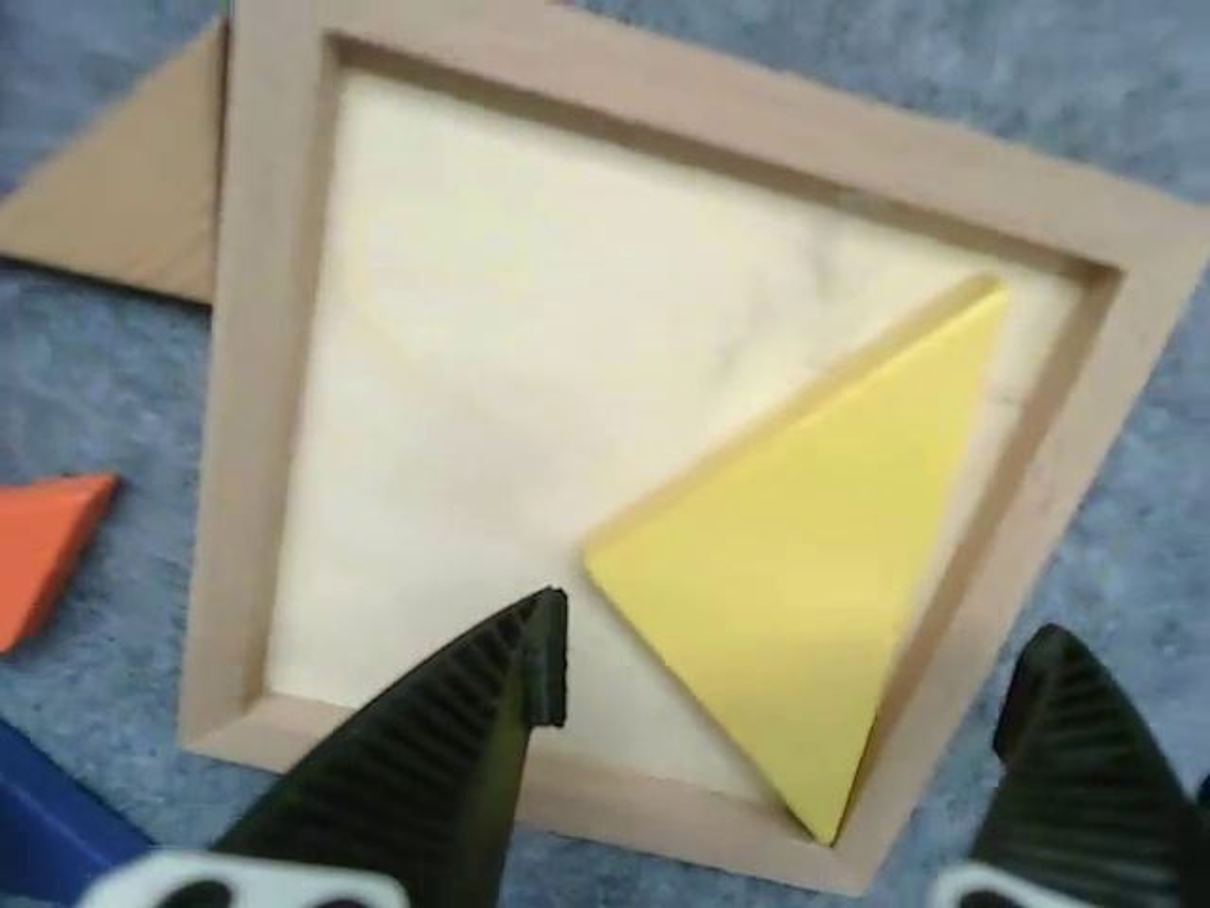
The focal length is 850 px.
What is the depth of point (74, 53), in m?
0.109
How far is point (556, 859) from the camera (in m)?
0.158
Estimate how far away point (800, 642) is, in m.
0.129
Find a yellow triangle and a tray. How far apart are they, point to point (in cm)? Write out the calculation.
Yellow triangle: pixel (813, 568), depth ~ 12.4 cm
Tray: pixel (265, 379), depth ~ 11.8 cm
Difference in the image plane ~ 8.2 cm
Depth difference = 12.4 - 11.8 = 0.6 cm
Straight-line distance = sqrt(difference in the image plane**2 + depth difference**2) = sqrt(8.2**2 + 0.6**2) = 8.2 cm
